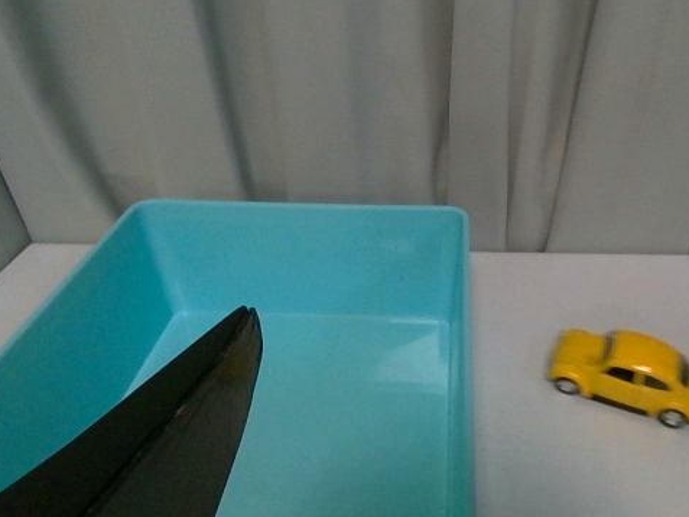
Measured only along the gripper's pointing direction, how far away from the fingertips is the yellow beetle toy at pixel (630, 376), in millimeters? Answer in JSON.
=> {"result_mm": 196}
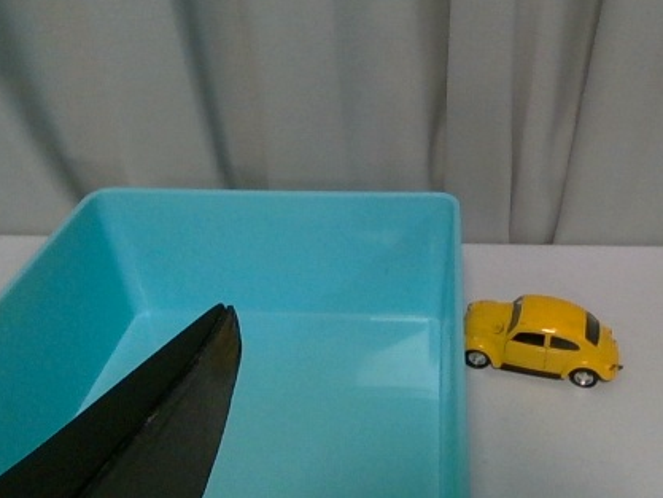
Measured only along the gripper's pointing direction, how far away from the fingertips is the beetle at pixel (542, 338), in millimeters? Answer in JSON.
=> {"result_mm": 216}
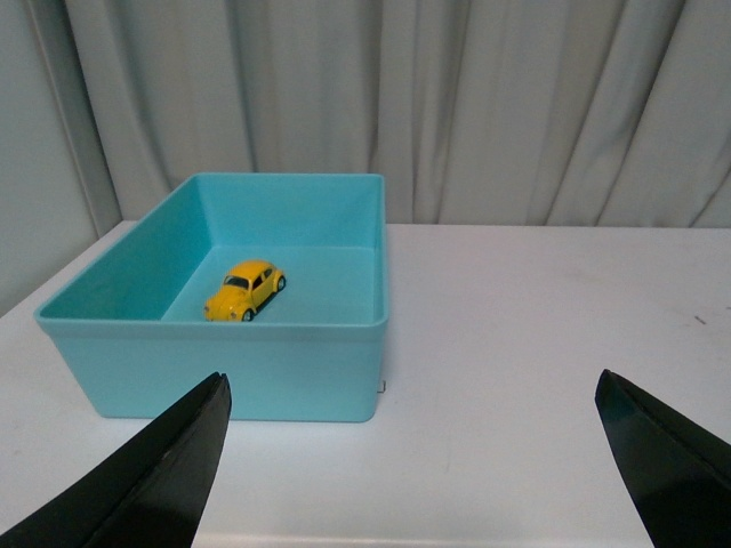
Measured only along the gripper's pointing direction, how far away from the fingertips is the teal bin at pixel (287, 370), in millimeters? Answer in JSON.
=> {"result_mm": 170}
